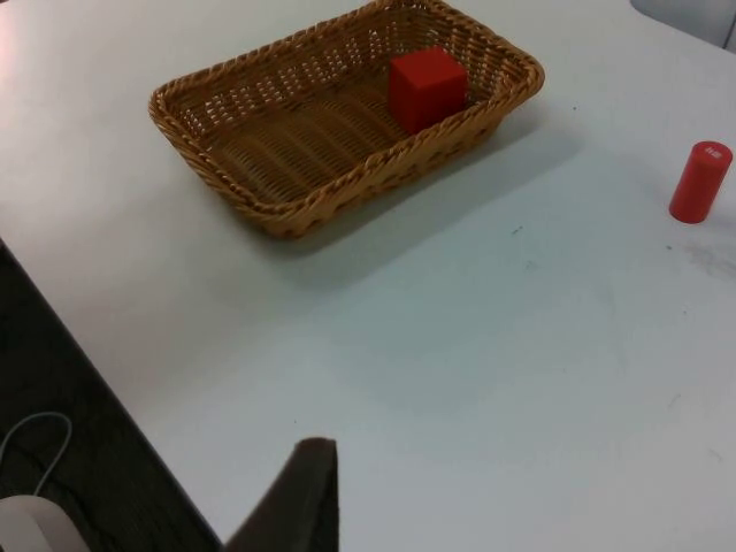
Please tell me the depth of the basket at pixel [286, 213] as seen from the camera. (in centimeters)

about 48.9 centimeters

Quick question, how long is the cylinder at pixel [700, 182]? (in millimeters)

about 66 millimeters

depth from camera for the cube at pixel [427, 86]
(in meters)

about 0.569 meters

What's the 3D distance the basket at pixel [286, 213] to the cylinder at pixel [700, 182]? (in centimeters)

about 30.6 centimeters

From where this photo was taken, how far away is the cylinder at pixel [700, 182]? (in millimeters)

about 524 millimeters

